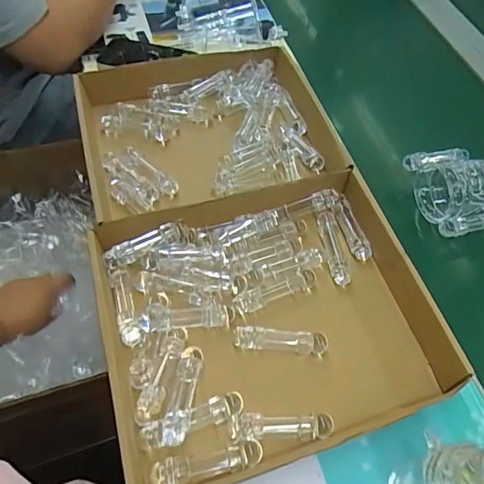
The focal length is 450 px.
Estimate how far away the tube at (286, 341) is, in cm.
45.8
